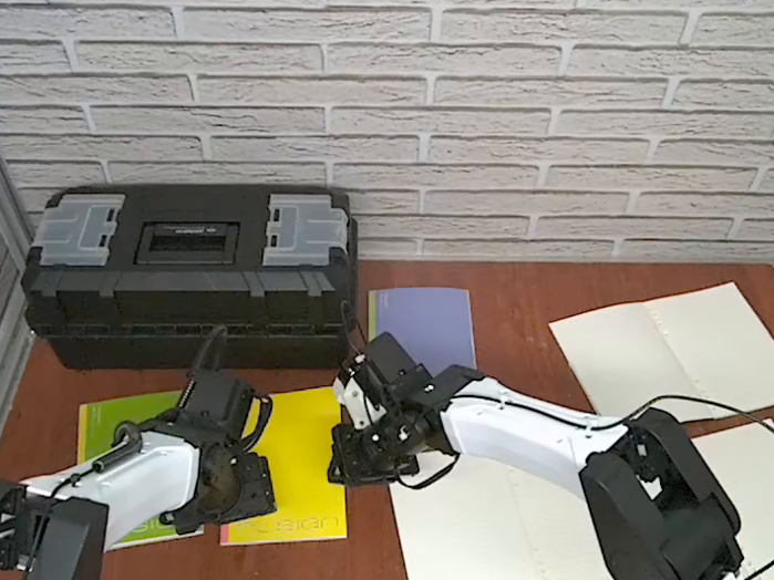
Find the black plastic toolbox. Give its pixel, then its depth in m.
(129, 276), 0.971 m
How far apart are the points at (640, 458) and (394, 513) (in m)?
0.401
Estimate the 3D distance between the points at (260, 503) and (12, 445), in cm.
37.9
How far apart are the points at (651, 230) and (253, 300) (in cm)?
64.1
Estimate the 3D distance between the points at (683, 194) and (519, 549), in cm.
59.4
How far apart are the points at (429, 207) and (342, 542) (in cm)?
52.0
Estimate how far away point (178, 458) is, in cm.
66.0
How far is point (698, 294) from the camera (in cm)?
119.5
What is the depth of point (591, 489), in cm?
57.8
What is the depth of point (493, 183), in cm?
116.4
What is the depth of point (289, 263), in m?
0.991
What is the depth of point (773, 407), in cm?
106.9
